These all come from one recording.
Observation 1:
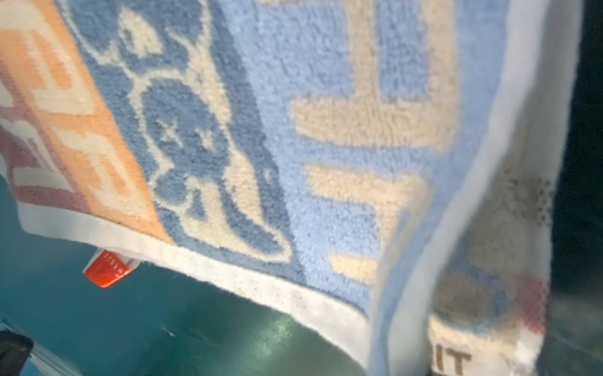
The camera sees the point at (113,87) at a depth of 12.3 centimeters.
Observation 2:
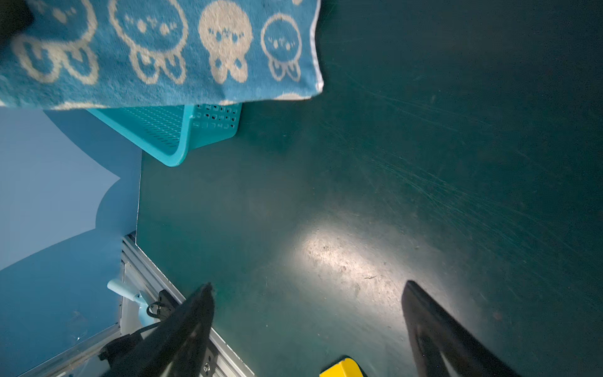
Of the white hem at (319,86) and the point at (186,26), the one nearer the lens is the point at (186,26).
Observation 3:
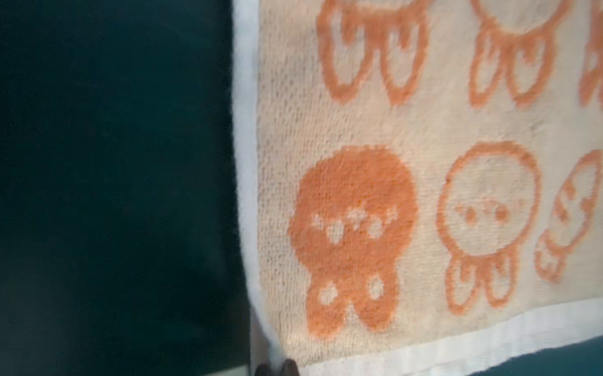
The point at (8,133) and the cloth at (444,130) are 13.3 centimeters apart.
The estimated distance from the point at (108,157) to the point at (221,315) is 5.9 centimeters.
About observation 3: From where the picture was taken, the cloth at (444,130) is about 11.0 centimeters away.
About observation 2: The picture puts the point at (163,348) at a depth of 6.3 centimeters.
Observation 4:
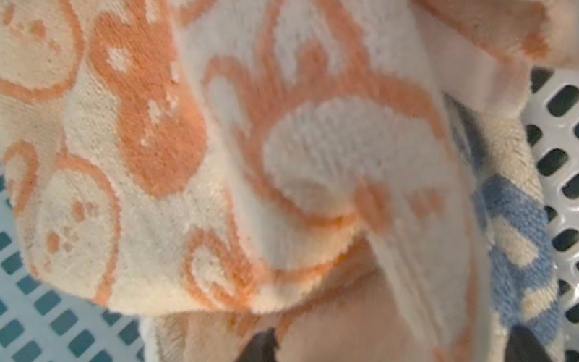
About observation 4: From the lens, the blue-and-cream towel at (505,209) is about 12.2 centimeters away.
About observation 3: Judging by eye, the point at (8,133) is 6.3 centimeters from the camera.
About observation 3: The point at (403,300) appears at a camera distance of 11.7 centimeters.
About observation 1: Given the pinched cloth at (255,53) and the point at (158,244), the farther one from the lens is the point at (158,244).
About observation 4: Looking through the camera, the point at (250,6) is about 8.0 centimeters away.
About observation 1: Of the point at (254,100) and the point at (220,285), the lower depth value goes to the point at (254,100).
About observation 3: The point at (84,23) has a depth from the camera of 6.6 centimeters.
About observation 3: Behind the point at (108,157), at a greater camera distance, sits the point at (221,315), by 2.1 centimeters.
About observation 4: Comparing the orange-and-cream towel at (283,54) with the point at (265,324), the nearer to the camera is the orange-and-cream towel at (283,54).
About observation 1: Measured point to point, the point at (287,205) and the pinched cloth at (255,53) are 3.6 centimeters apart.
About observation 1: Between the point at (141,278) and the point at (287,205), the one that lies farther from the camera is the point at (141,278).
